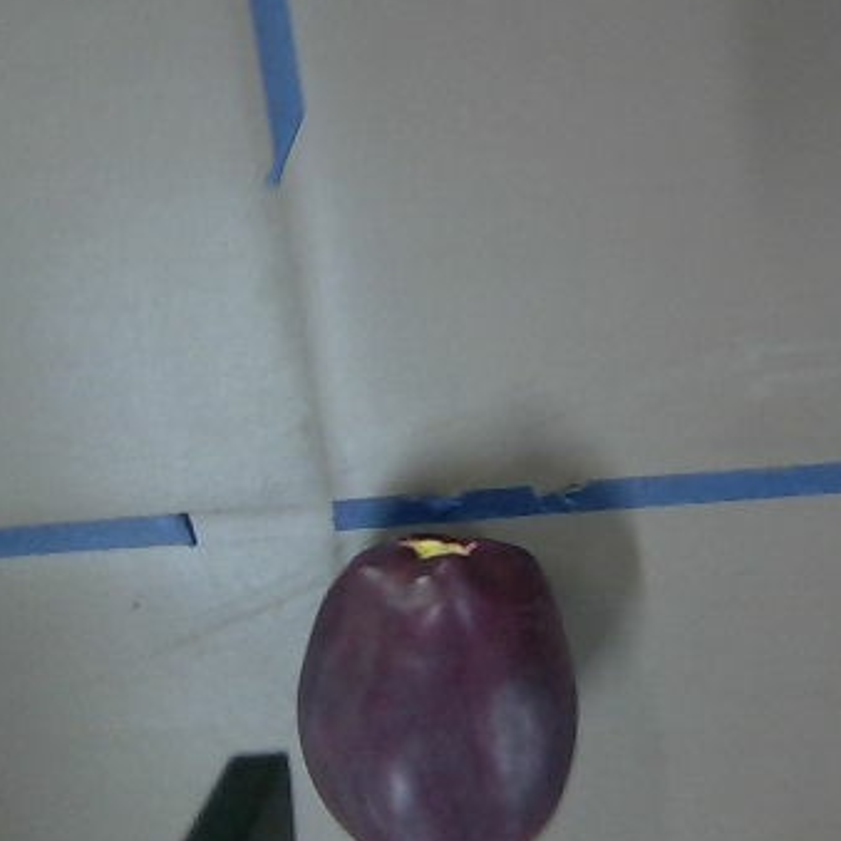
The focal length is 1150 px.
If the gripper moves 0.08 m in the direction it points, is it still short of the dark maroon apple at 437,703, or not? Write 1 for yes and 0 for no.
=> 1
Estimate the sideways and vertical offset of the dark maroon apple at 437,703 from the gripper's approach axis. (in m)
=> left: 0.040 m, down: 0.042 m
